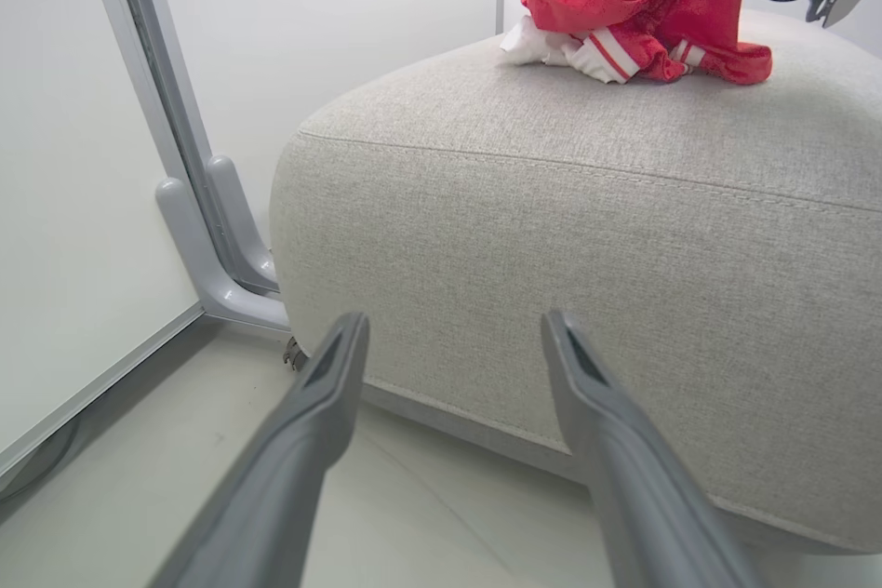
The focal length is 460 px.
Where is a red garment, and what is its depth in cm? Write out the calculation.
Location: (656, 18)
Edges: (538, 27), (738, 27)
Size in the image = 738 - 538 = 200 px
Physical size ≈ 12.9 cm
Distance from the camera = focal length * physical size / size in the image = 460 * 12.9 / 200 = 29.7 cm
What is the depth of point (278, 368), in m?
0.615
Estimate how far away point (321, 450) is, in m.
0.078
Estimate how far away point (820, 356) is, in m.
0.235
